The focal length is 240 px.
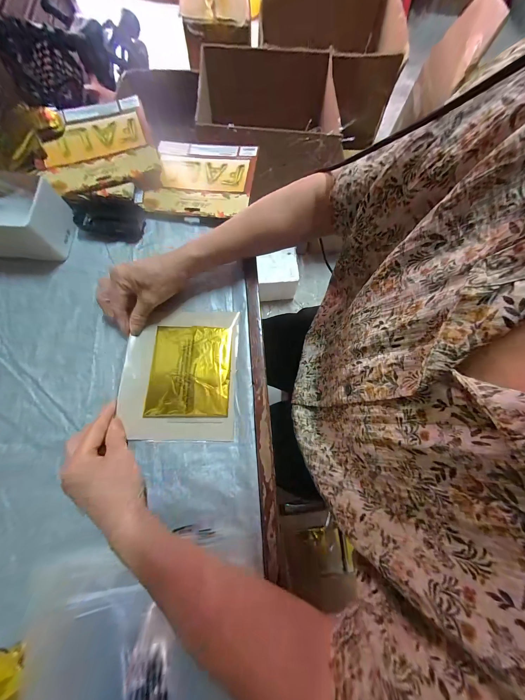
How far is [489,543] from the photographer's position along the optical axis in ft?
0.487

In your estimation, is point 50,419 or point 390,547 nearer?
point 390,547

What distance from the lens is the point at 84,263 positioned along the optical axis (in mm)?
406

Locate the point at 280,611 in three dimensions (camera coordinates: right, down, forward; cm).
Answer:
(1.6, 24.0, 22.4)

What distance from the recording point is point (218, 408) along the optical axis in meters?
0.350

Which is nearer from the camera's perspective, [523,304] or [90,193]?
[523,304]

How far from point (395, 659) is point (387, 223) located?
36.0cm

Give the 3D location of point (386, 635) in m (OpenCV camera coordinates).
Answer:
(0.088, 0.204, 0.174)

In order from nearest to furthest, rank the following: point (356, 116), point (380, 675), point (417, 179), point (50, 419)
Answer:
point (380, 675) < point (417, 179) < point (50, 419) < point (356, 116)

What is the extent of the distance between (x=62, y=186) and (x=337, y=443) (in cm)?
58.6

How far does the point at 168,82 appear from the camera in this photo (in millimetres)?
915

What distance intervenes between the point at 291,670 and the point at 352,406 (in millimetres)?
215

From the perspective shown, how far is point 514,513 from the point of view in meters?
0.139

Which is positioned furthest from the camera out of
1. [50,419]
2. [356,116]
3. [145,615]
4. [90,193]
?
[356,116]

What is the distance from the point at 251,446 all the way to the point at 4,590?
329mm

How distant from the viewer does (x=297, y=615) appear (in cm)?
22.4

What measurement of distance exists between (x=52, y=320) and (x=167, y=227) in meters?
0.242

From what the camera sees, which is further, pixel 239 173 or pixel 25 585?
pixel 239 173

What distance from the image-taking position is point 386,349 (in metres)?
0.234

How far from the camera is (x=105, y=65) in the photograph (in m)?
1.042

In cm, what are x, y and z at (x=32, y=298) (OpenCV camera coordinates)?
(-37.6, -8.5, 39.9)

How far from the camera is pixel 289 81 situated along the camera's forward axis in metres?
1.109

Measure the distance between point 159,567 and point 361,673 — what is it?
7.26 inches
